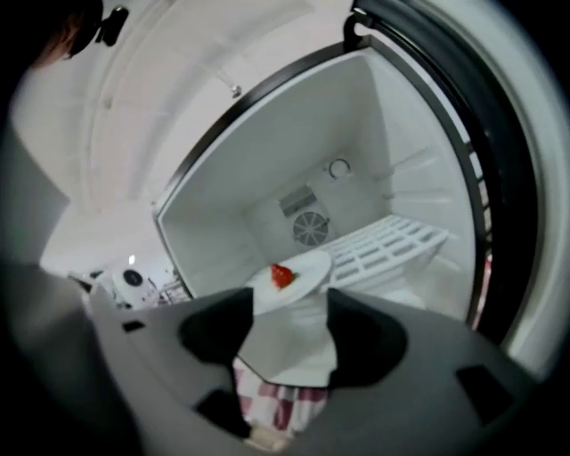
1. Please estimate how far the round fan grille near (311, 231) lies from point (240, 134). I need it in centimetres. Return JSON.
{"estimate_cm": 24}
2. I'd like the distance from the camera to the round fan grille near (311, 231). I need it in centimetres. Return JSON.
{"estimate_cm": 31}
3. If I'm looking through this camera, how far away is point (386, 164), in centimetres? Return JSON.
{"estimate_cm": 16}
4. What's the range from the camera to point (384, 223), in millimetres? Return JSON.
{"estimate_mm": 217}
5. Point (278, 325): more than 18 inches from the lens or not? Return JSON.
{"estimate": false}
